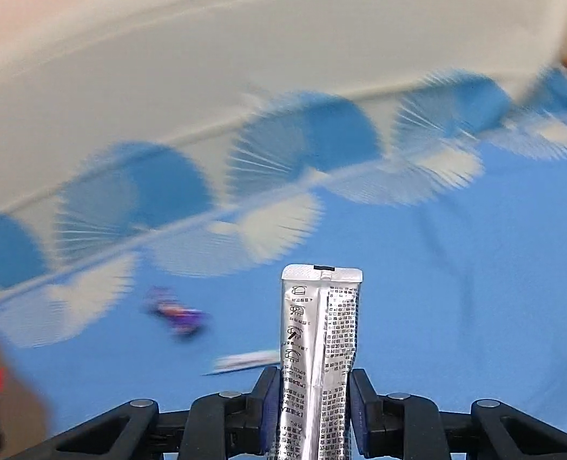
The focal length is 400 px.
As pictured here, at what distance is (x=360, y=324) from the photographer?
390 mm

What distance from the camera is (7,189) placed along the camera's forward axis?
55.4cm

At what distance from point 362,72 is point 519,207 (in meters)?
0.345

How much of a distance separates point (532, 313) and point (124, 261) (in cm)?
57.0

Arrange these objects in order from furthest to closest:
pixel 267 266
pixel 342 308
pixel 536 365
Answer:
pixel 267 266
pixel 536 365
pixel 342 308

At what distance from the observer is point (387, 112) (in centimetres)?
67.7

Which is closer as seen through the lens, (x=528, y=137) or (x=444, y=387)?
(x=444, y=387)

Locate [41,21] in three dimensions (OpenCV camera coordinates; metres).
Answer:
(-0.472, -0.419, 0.609)

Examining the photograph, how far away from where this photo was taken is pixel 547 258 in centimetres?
39.0

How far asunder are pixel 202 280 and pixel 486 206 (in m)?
0.398

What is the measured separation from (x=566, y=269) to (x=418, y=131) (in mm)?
401

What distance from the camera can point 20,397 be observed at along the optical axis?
0.327 m

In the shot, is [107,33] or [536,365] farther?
[107,33]

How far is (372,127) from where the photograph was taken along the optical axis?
0.679 metres

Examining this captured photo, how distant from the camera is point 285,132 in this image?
2.134ft

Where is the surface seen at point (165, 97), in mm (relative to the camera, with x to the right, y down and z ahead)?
(-185, -210, 594)

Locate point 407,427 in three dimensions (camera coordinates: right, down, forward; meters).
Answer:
(0.026, 0.041, 0.075)

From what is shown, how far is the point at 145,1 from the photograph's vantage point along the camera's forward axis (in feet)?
1.796

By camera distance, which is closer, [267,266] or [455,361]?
[455,361]

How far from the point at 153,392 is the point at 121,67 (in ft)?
1.562

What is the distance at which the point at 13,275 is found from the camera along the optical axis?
1.918 ft

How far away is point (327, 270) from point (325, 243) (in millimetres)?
351

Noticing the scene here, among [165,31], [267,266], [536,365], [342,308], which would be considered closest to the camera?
[342,308]
